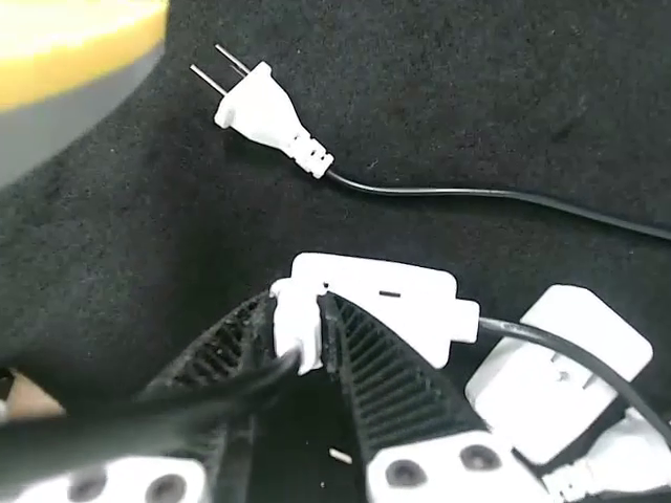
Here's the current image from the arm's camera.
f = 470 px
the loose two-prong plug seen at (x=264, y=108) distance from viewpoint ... 0.154m
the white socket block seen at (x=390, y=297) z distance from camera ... 0.137m
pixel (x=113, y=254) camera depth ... 0.168m
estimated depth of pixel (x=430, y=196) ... 0.161m
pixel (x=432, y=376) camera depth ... 0.100m
